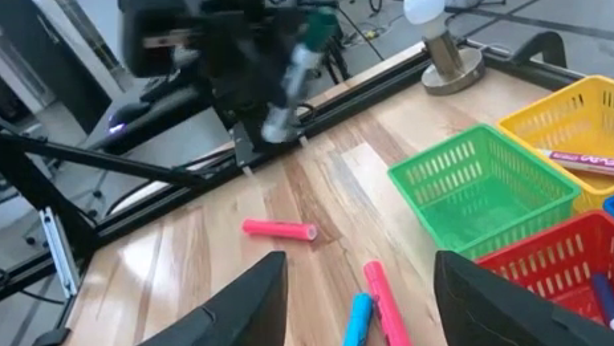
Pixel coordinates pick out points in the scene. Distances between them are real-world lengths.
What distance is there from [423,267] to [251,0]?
0.275 meters

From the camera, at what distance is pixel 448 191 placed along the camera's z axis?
17.94 inches

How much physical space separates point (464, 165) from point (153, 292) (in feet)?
1.378

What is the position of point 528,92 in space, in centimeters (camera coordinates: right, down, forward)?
(29.1, -10.6, 55.8)

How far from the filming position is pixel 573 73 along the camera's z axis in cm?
52.6

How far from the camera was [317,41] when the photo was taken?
0.308m

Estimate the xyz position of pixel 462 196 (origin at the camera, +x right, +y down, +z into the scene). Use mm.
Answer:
(163, 25, 447)

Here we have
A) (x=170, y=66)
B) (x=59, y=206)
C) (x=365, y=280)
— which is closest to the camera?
(x=170, y=66)

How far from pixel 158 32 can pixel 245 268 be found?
11.83 inches

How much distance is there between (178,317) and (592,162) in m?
0.460

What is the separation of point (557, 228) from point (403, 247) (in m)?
0.159

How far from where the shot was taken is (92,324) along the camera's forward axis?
1.854 feet

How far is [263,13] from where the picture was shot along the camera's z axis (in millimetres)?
349

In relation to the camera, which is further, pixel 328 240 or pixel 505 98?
pixel 505 98

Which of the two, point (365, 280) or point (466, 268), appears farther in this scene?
point (365, 280)

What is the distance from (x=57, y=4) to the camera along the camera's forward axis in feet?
13.208

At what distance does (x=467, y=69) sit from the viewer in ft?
2.091

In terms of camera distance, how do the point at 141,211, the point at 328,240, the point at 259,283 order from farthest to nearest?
the point at 141,211 → the point at 328,240 → the point at 259,283

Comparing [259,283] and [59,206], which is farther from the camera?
[59,206]

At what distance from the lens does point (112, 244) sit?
748mm

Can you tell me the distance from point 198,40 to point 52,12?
14.695ft

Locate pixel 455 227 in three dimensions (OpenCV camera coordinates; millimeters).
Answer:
(147, 54, 418)

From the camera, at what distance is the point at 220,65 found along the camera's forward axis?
335mm
